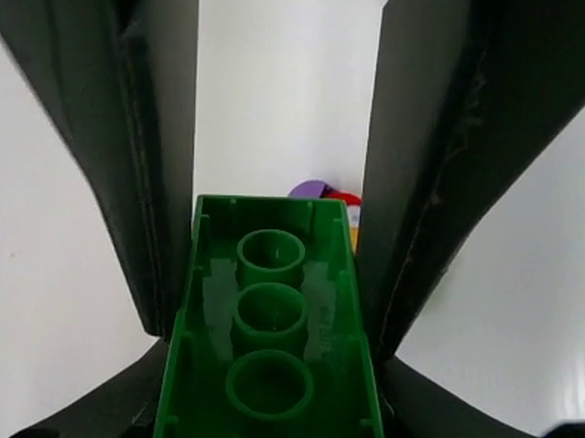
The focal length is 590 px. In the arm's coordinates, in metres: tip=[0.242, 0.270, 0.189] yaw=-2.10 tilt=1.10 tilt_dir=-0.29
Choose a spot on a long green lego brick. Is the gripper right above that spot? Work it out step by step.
Long green lego brick: at (270, 410)
Going straight down, the gripper lands at: (267, 332)
Offset right in the image ≈ 0.026 m
Offset up in the image ≈ -0.014 m
Image right, in the arm's axes = (cos(yaw), sin(yaw)) = (cos(-2.10), sin(-2.10)) = (-0.505, -0.863)
Image up, in the arm's axes = (-sin(yaw), cos(yaw)) = (0.863, -0.505)
Move = offset right * image right + offset up * image up = 0.026 * (-0.505, -0.863) + (-0.014) * (0.863, -0.505) = (-0.025, -0.015) m
New position = tip + move = (0.242, 0.270) + (-0.025, -0.015) = (0.217, 0.255) m
Length of the move = sqrt((-0.025)^2 + (-0.015)^2) = 0.029 m
Lined up (within 0.02 m)? 0.029 >= 0.02, so no
